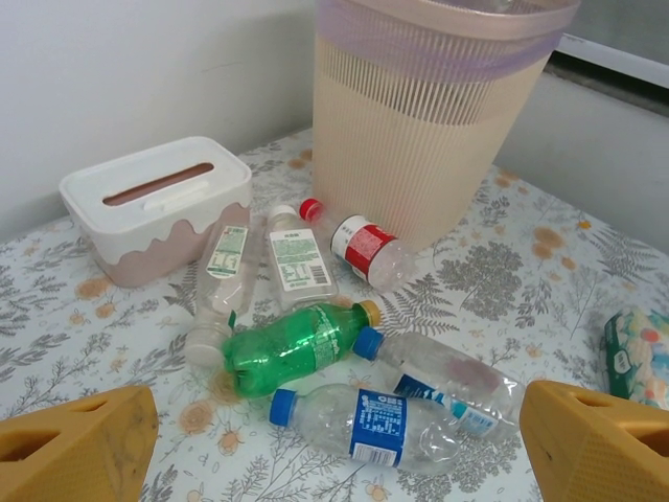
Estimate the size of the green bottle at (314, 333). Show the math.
True size ≈ 15.9 cm
Edges: (232, 373), (375, 305)
Size in the image = √((375 - 232)² + (373 - 305)²) = 158 px
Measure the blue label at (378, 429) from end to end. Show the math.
True size ≈ 5.3 cm
Edges: (373, 462), (385, 394)
Size in the image = √((385 - 373)² + (462 - 394)²) = 69 px
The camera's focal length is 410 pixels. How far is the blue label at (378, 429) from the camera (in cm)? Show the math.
Depth = focal length × true size / size in the image = 410 × 5.3 / 69 = 31.5 cm
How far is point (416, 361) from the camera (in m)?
0.375
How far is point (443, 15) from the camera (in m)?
0.338
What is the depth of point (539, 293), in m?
0.537
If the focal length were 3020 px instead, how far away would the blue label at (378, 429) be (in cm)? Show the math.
Depth = focal length × true size / size in the image = 3020 × 5.3 / 69 = 232.0 cm
